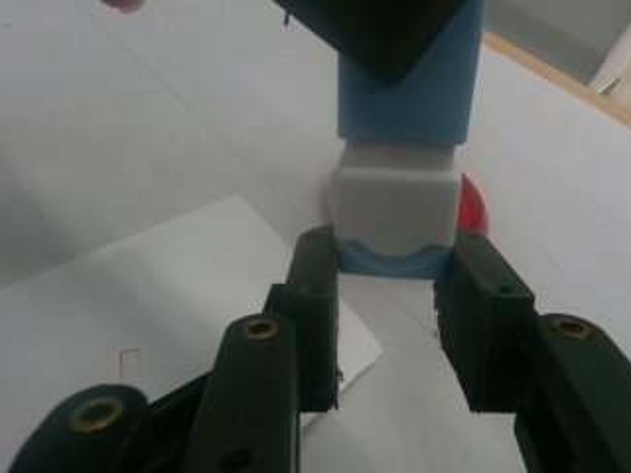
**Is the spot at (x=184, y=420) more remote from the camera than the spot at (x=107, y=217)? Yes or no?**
No.

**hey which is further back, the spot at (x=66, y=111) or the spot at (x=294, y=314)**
spot at (x=66, y=111)

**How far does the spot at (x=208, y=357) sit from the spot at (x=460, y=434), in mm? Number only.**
92

